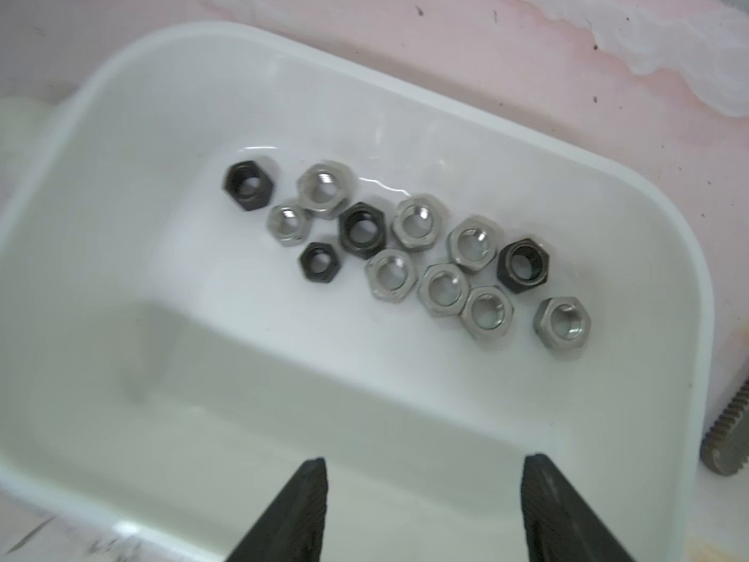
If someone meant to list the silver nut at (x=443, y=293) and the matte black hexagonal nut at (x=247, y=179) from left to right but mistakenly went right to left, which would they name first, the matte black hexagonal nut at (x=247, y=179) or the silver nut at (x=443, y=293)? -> The silver nut
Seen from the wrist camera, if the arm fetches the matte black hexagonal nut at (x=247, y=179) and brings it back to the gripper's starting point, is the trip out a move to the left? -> Yes
